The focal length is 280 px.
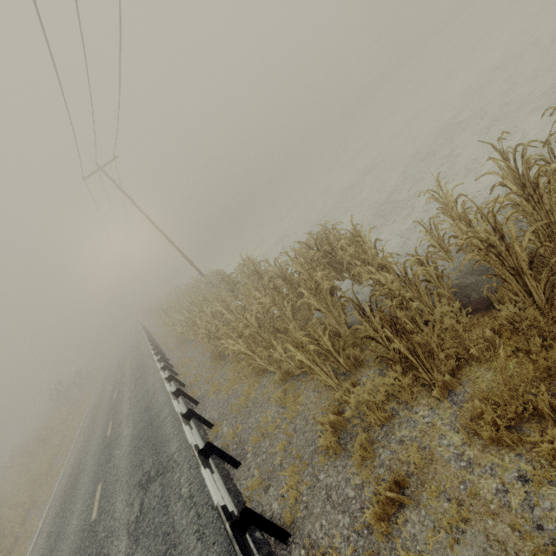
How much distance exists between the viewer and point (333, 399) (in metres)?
5.29

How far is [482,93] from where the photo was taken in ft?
41.2

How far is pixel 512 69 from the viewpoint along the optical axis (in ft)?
39.5

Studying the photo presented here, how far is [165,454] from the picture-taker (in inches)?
316

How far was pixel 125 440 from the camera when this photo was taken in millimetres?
11086

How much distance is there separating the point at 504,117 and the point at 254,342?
11030mm

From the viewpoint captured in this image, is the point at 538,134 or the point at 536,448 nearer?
the point at 536,448

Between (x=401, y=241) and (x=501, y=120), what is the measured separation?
228 inches

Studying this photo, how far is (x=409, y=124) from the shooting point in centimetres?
1798

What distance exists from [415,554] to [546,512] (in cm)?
130

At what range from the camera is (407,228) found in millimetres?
8539

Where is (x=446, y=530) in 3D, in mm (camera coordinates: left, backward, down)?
(-1775, -2920, 2651)

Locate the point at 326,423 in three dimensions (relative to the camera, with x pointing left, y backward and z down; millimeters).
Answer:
(-800, -4613, 2415)

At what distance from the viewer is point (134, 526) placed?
21.3 feet

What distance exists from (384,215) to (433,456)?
8651 millimetres

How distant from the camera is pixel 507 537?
2596 millimetres

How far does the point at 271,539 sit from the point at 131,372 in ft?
67.1

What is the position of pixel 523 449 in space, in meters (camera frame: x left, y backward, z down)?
(-2.60, -2.95, 1.82)

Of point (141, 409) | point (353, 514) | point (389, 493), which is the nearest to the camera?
point (389, 493)

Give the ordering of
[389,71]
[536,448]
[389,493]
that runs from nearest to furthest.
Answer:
[536,448] → [389,493] → [389,71]

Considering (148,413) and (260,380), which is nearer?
(260,380)

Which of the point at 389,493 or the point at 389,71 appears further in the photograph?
the point at 389,71
